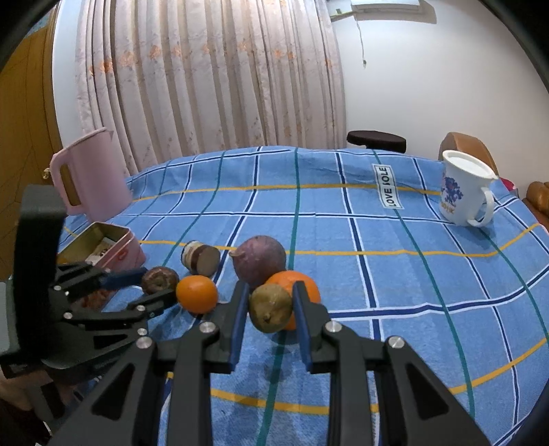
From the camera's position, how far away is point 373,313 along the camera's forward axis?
5.90 inches

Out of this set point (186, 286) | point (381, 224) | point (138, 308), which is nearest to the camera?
point (138, 308)

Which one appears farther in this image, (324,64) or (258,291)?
(324,64)

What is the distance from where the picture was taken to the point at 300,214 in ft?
0.955

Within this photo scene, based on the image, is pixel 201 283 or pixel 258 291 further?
pixel 201 283

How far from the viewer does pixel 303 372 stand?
122mm

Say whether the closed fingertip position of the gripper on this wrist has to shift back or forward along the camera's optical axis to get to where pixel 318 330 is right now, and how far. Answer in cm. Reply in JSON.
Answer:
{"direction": "back", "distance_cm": 5.3}

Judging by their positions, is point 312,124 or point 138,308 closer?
point 138,308

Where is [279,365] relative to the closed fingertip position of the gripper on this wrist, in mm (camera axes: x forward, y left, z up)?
(1, -7, -57)

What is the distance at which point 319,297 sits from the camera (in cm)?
14.8

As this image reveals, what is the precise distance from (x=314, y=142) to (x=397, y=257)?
1.993m

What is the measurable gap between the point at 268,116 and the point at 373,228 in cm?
141.7

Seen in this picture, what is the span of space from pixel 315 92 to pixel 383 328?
213.1cm

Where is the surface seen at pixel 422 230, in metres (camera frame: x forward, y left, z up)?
(0.228, -0.208, 0.006)

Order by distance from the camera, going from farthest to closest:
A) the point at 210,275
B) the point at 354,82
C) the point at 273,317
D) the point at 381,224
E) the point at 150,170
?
the point at 354,82, the point at 150,170, the point at 381,224, the point at 210,275, the point at 273,317

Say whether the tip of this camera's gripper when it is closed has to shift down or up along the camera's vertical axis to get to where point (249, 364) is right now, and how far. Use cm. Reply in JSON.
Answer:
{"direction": "down", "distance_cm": 5.9}

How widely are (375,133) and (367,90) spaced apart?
594mm

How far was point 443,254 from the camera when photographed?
0.607 ft

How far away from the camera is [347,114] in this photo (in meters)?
2.083

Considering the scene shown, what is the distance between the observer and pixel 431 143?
1.607 m

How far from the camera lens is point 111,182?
1.249ft

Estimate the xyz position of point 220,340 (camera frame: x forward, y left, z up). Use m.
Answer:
(0.072, 0.018, -0.041)

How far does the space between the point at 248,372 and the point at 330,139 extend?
92.35 inches

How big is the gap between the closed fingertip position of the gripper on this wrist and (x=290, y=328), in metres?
0.040

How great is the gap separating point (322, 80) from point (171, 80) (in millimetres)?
1492

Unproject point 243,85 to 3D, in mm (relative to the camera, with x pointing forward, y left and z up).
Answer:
(1130, 163, 989)

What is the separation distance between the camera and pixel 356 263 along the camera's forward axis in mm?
201
